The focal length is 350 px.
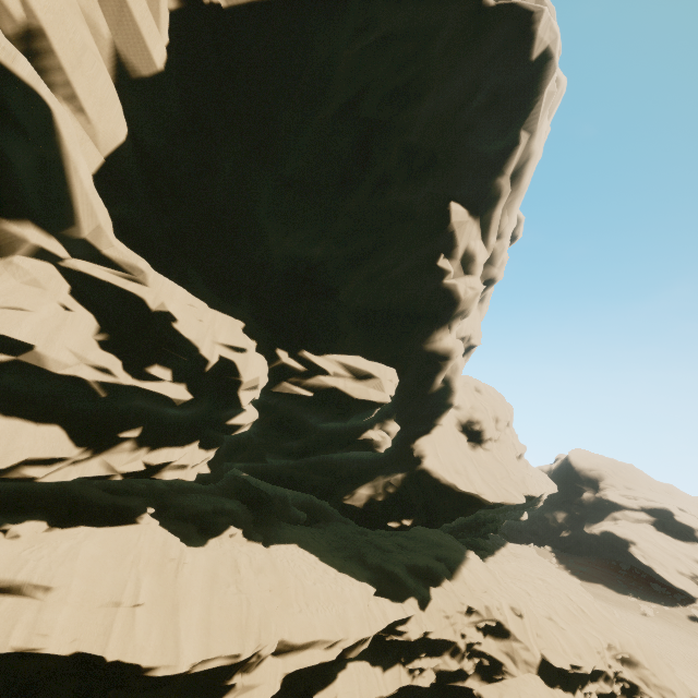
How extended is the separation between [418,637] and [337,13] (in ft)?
91.9

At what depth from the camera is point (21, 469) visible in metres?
8.87

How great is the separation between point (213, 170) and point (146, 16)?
521cm

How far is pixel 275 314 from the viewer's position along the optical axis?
17.7 metres

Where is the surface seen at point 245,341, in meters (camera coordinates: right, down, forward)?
(-3.86, -0.27, 13.08)

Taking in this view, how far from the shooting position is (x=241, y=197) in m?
16.2

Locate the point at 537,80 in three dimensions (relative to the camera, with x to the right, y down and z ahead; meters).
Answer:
(9.80, -14.01, 18.19)

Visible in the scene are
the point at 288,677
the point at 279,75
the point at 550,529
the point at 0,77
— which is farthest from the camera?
the point at 550,529

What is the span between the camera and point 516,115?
61.9 ft

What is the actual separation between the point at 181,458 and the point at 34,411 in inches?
185

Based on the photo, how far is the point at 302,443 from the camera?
65.9ft

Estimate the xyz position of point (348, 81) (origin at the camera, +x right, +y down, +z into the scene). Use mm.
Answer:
(-25, -12143, 15828)

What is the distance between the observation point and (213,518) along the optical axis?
16.6 m

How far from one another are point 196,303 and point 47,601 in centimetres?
882

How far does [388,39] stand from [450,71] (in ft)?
10.6

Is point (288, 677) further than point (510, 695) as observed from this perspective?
No

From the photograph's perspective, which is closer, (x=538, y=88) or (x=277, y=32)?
(x=277, y=32)

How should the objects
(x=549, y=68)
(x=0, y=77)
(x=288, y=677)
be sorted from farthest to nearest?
(x=549, y=68) > (x=288, y=677) > (x=0, y=77)

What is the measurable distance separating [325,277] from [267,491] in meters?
39.8

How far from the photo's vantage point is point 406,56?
1566 centimetres

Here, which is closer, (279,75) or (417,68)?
(279,75)

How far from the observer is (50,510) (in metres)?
10.8

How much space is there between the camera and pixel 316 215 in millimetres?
17453
